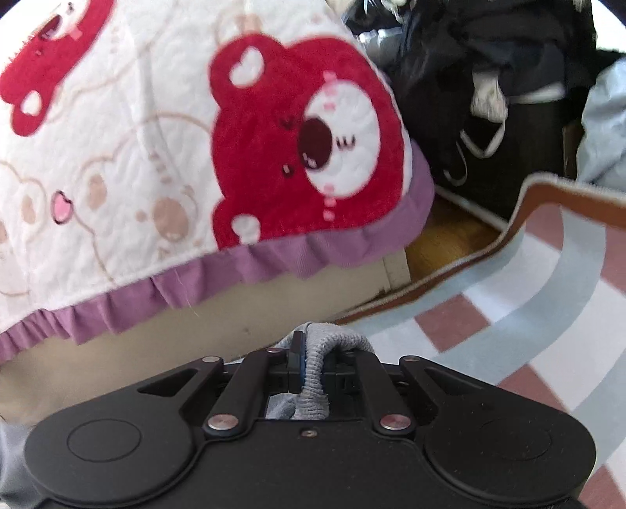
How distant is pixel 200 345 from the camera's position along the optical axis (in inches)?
13.45

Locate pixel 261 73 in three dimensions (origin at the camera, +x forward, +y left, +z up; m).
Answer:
(0.217, 0.042, 0.169)

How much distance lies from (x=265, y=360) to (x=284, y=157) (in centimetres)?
20.5

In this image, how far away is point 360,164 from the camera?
0.820 feet

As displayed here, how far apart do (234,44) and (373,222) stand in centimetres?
21.7

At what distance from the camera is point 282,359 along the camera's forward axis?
0.319 ft

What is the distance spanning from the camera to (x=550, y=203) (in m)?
0.233

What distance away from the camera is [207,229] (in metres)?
0.270

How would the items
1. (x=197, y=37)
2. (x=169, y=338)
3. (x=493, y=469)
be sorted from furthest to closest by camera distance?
(x=169, y=338) → (x=197, y=37) → (x=493, y=469)

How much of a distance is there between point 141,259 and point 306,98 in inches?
8.62

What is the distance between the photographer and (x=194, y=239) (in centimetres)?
26.9

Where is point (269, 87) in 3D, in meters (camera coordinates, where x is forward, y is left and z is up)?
(0.223, 0.035, 0.155)

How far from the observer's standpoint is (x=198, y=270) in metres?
0.278

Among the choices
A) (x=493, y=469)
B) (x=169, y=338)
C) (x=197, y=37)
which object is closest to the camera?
(x=493, y=469)

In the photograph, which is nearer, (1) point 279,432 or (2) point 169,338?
(1) point 279,432

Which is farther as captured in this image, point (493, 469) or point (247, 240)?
point (247, 240)

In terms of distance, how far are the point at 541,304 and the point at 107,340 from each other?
1.744 feet

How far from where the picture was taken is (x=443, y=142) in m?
0.282

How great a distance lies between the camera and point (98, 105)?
199mm

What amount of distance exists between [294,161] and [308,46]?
113mm

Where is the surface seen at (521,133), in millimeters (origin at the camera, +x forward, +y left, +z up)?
(227, -228, 139)

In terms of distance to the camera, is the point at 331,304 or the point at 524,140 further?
the point at 331,304

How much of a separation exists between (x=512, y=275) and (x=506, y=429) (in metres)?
0.313
